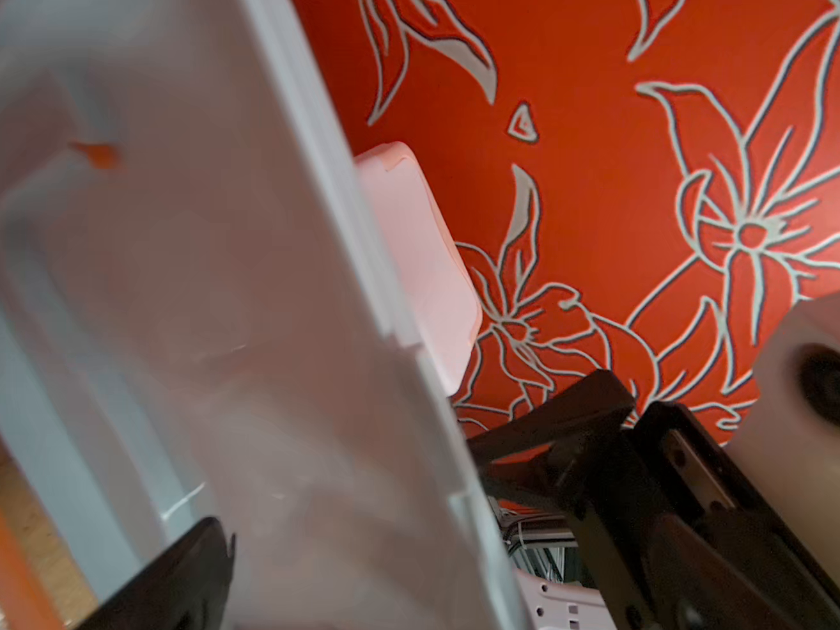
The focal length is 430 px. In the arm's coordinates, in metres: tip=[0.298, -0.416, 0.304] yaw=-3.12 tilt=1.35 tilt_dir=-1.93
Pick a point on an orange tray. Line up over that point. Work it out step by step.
Orange tray: at (23, 601)
Going straight down, the gripper lands at: (81, 584)
Gap right in the image: about -0.014 m
Gap up in the image: about -0.006 m
Image right, in the arm's axes = (cos(yaw), sin(yaw)) = (cos(-3.12), sin(-3.12)) = (-1.000, -0.022)
Image up, in the arm's axes = (-sin(yaw), cos(yaw)) = (0.022, -1.000)
Move = gap right * image right + gap up * image up = -0.014 * (-1.000, -0.022) + (-0.006) * (0.022, -1.000) = (0.014, 0.006) m
Target = tip + move = (0.298, -0.416) + (0.014, 0.006) = (0.312, -0.410) m
Distance to move = sqrt(0.014^2 + 0.006^2) = 0.015 m
Lined up to begin with (within 0.02 m)? 0.015 < 0.02, so yes
